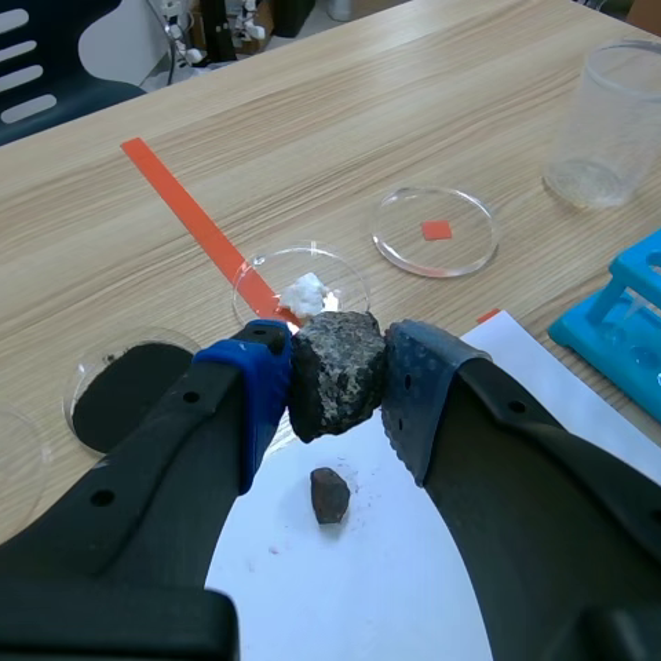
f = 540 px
[request] From this photo, how wide is the small dark rock at 331,495?
[reply] approximately 1.8cm
[request] From this photo, how wide is the grey-brown speckled mineral at 336,386?
[reply] approximately 2.4cm
[request] Who is nearer to the camera, the grey-brown speckled mineral at 336,386 or the paper at 376,585?
[reply] the grey-brown speckled mineral
[request] Please estimate the real-world length of the small dark rock at 331,495, taking its longest visible dimension.
[reply] approximately 2.6cm
